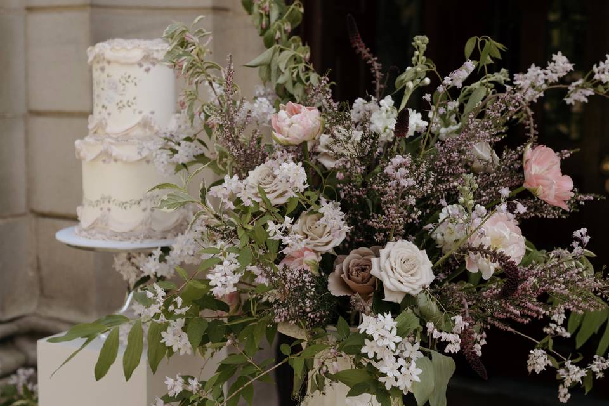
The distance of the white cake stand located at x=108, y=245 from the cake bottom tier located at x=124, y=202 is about 0.07 m.
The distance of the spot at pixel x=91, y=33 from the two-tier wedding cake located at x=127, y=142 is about 0.46 m.
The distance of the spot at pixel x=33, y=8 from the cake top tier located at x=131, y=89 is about 0.58 m.
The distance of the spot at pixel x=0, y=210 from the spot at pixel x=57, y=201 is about 0.11 m.
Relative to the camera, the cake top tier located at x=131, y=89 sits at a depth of 1.63 m.
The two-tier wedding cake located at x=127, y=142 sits 1.62 m from the camera.
